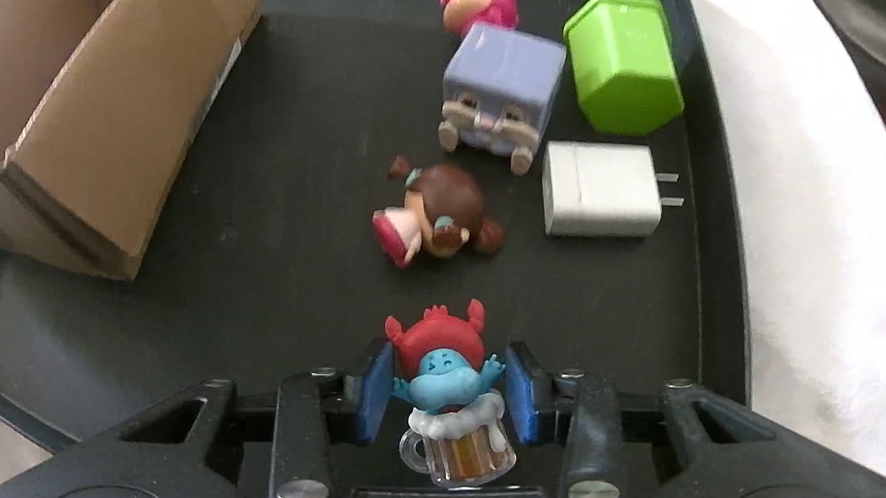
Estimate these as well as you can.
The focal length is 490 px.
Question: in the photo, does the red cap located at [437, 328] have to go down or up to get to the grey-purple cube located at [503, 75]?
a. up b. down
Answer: a.

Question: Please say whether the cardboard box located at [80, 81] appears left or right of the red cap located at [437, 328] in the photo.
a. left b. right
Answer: a.

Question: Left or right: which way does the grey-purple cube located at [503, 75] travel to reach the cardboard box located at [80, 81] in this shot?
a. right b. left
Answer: b.

